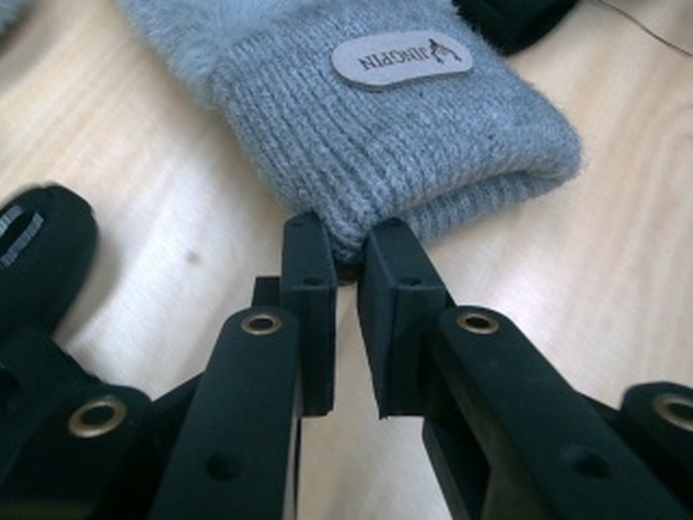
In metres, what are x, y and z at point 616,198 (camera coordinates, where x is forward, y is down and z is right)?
(0.151, -0.019, 0.083)

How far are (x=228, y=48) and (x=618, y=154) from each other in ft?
0.412

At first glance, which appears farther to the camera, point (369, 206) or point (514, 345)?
point (369, 206)

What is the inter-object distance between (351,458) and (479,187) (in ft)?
0.242

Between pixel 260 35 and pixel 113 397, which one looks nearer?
pixel 113 397

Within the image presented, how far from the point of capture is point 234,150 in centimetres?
14.4

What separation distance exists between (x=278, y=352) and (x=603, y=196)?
126 mm

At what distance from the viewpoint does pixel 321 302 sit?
7.9cm

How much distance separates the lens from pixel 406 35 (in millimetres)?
116

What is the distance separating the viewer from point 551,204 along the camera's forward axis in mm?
148

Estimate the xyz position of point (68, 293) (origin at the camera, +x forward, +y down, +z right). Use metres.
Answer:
(0.114, 0.008, -0.071)

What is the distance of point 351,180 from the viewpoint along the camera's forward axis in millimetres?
98

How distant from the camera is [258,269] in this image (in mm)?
130

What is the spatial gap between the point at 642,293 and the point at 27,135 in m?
0.190

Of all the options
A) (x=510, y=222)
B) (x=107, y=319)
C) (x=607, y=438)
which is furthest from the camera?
(x=510, y=222)

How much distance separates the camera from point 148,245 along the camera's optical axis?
13.0 cm

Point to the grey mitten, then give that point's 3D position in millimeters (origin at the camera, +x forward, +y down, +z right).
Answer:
(395,131), at (101, -27, 10)

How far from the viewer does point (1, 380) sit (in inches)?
3.89
